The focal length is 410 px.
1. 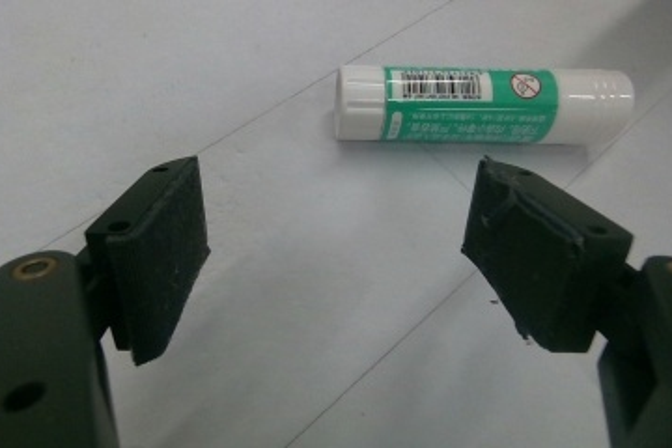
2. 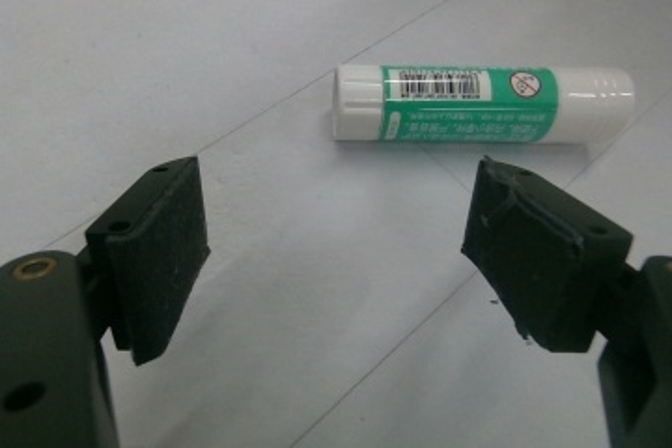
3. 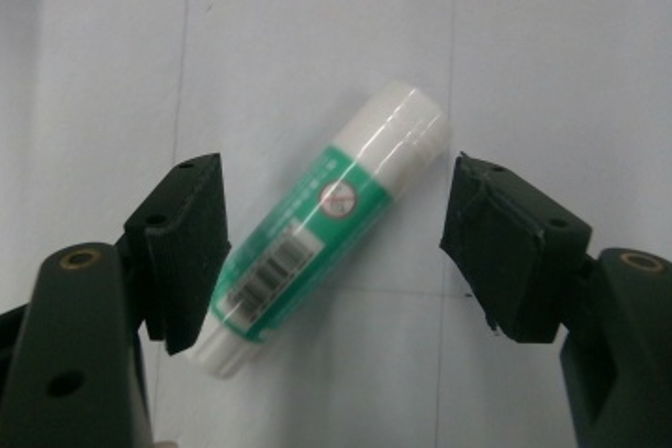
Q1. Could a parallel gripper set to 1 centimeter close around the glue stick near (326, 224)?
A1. no

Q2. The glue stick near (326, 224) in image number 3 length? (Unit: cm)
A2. 9.4

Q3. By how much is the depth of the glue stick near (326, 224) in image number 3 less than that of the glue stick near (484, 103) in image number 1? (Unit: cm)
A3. 2.2

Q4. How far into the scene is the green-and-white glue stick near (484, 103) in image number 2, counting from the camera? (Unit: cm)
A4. 12.9

